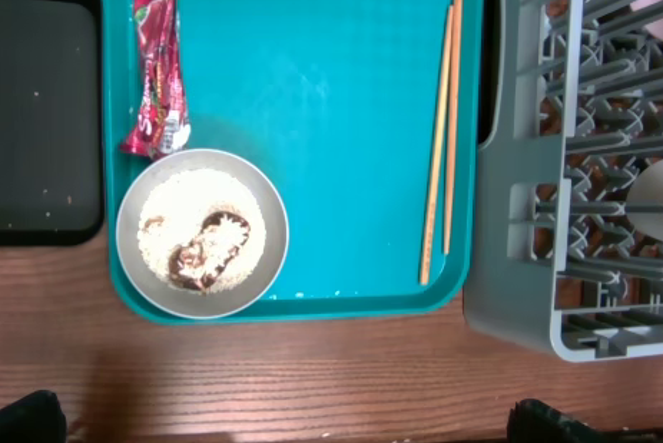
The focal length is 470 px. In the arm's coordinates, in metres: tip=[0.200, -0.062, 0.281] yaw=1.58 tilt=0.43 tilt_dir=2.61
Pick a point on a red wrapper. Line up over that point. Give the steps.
Red wrapper: at (161, 134)
Spot straight below the gripper: (205, 266)
Error right in the picture ~ -0.031 m
Error up in the picture ~ 0.093 m
Picture right, in the arm's axes = (cos(yaw), sin(yaw)) = (cos(1.58), sin(1.58)) = (-0.009, 1.000)
Picture up, in the arm's axes = (-sin(yaw), cos(yaw)) = (-1.000, -0.009)
Move = error right * picture right + error up * picture up = -0.031 * (-0.009, 1.000) + 0.093 * (-1.000, -0.009) = (-0.093, -0.032) m
Target = tip + move = (0.200, -0.062) + (-0.093, -0.032) = (0.107, -0.094) m
Length of the move = sqrt((-0.093)**2 + (-0.032)**2) = 0.098 m
Lined up already (within 0.02 m)? 0.098 >= 0.02, so no
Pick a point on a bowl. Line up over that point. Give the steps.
Bowl: at (192, 306)
Spot straight below the gripper: (205, 266)
Error right in the picture ~ -0.010 m
Error up in the picture ~ -0.029 m
Picture right, in the arm's axes = (cos(yaw), sin(yaw)) = (cos(1.58), sin(1.58)) = (-0.009, 1.000)
Picture up, in the arm's axes = (-sin(yaw), cos(yaw)) = (-1.000, -0.009)
Move = error right * picture right + error up * picture up = -0.010 * (-0.009, 1.000) + (-0.029) * (-1.000, -0.009) = (0.029, -0.010) m
Target = tip + move = (0.200, -0.062) + (0.029, -0.010) = (0.229, -0.072) m
Length of the move = sqrt(0.029**2 + (-0.010)**2) = 0.031 m
Lined up already (within 0.02 m)? 0.031 >= 0.02, so no
